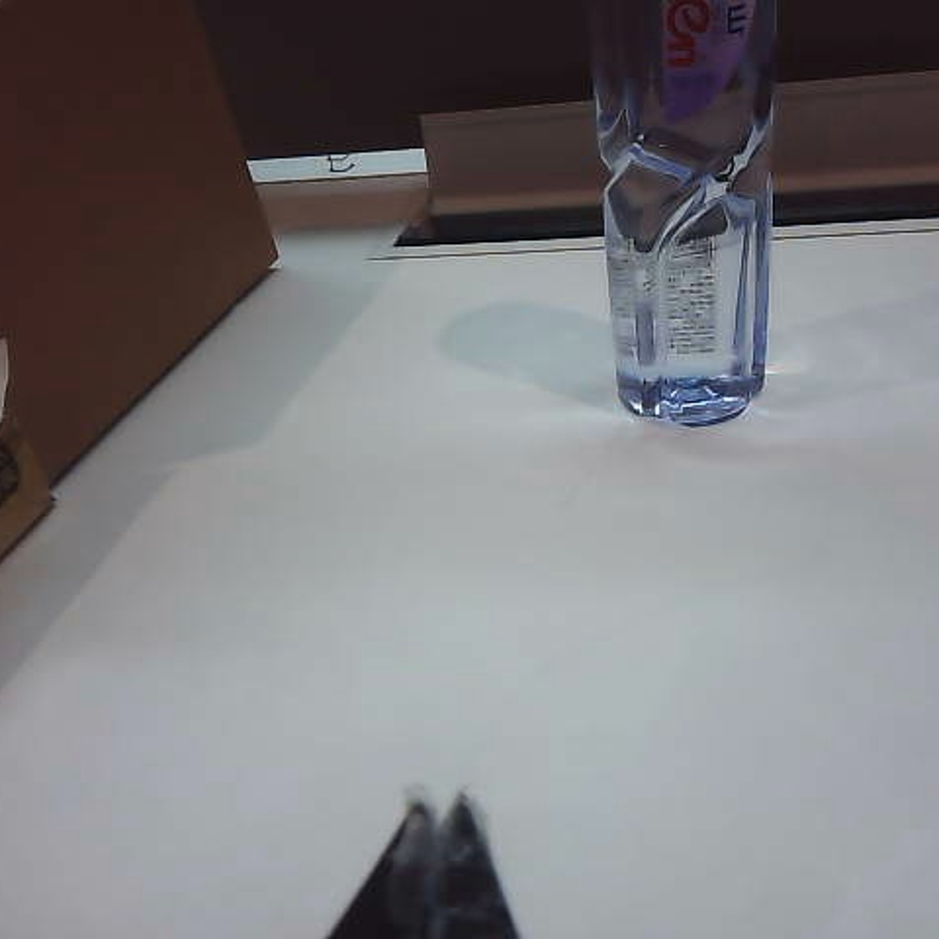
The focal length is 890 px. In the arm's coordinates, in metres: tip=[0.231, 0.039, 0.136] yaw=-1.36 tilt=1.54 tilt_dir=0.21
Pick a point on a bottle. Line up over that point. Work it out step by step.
Bottle: at (689, 218)
Spot straight below the gripper: below the picture
Error right in the picture ≈ 0.058 m
Error up in the picture ≈ 0.256 m
Picture right, in the arm's axes = (cos(yaw), sin(yaw)) = (cos(-1.36), sin(-1.36)) = (0.209, -0.978)
Picture up, in the arm's axes = (-sin(yaw), cos(yaw)) = (0.978, 0.209)
Move = error right × picture right + error up × picture up = 0.058 × (0.209, -0.978) + 0.256 × (0.978, 0.209) = (0.262, -0.003) m
Target = tip + move = (0.231, 0.039) + (0.262, -0.003) = (0.493, 0.036) m
Length of the move = √(0.262² + (-0.003)²) = 0.262 m
Already lined up (within 0.02 m)? 0.262 ≥ 0.02, so no
